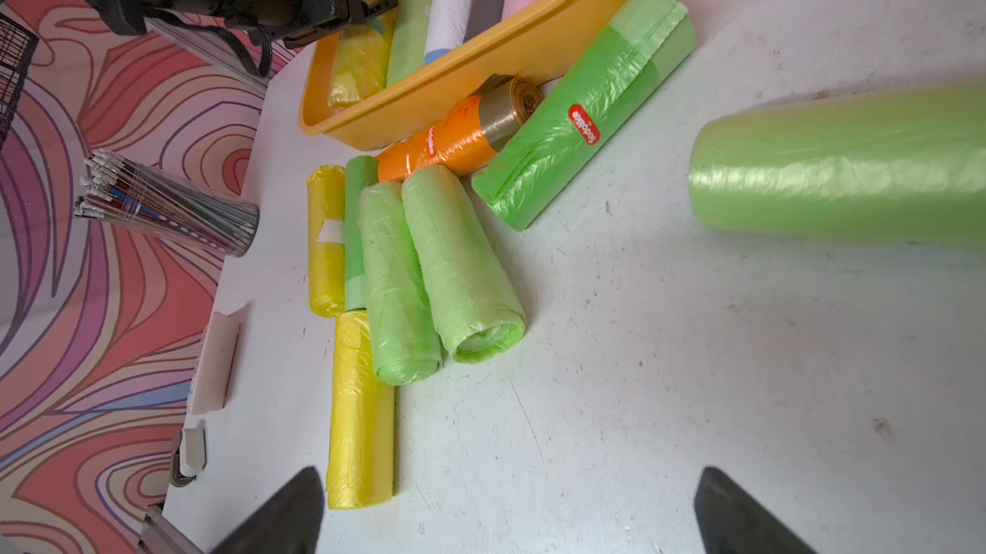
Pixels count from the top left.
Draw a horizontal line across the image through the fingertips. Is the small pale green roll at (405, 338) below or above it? above
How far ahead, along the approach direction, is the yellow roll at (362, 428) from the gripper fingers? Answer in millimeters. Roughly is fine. 143
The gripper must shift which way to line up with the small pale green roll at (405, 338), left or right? left
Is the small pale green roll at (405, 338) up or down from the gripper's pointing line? down
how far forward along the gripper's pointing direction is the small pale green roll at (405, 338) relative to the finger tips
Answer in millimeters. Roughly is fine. 157
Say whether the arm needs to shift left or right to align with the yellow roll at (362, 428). left
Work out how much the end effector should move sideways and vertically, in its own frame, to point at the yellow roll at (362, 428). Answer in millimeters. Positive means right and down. [-108, 138]
